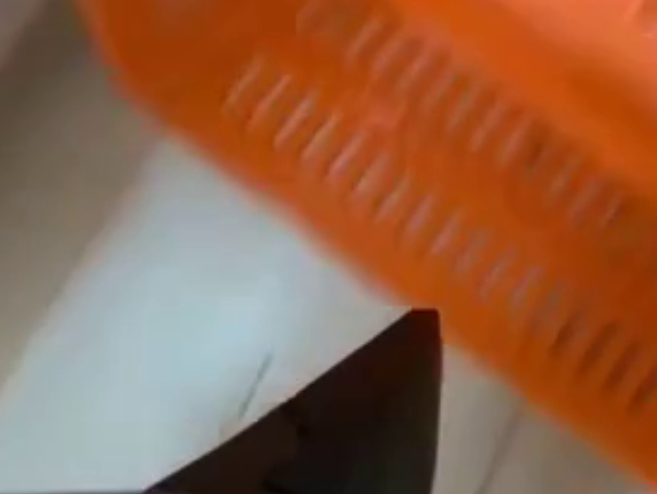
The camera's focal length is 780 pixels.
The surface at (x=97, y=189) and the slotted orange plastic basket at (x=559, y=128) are 10cm apart.
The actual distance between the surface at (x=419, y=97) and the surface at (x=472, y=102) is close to 1cm.
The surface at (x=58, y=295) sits 18cm from the camera.
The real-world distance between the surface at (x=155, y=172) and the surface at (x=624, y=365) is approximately 11cm.
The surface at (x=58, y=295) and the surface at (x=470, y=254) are 9cm apart.
